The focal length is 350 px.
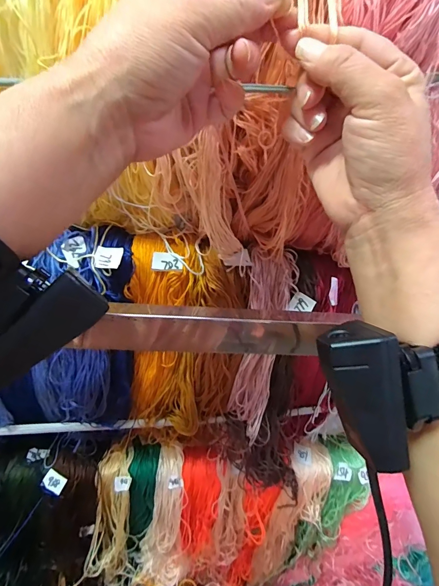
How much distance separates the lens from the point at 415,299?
0.18 metres

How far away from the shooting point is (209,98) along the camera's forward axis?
19.9cm

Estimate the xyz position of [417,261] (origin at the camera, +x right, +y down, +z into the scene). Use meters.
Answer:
(0.101, -0.016, 0.176)

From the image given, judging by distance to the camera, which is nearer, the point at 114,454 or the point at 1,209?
the point at 1,209

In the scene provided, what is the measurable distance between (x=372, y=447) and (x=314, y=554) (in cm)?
49.9

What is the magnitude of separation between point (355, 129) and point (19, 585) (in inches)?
26.62

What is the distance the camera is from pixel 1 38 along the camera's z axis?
21.4 cm

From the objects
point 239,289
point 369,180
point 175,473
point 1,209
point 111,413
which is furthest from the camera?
point 175,473

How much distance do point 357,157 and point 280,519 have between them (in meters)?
0.50

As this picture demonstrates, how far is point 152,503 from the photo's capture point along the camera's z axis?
450mm

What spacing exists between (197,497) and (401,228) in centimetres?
43.5

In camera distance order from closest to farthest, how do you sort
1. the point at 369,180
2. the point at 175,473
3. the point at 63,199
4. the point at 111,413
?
1. the point at 63,199
2. the point at 369,180
3. the point at 111,413
4. the point at 175,473

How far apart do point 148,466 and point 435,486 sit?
0.35m

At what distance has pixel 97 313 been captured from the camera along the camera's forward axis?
0.18m

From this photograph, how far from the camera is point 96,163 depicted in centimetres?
15.6

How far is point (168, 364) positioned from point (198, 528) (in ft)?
0.91

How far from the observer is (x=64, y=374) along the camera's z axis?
13.51 inches

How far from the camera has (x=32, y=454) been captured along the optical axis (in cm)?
43.1

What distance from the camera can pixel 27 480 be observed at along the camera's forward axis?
0.42 meters

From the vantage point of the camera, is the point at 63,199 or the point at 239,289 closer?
the point at 63,199

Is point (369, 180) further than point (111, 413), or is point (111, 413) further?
point (111, 413)

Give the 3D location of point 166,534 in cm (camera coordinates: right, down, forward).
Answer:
(-7.0, 32.1, 45.8)

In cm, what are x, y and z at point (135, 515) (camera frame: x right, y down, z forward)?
(-11.2, 29.7, 46.0)
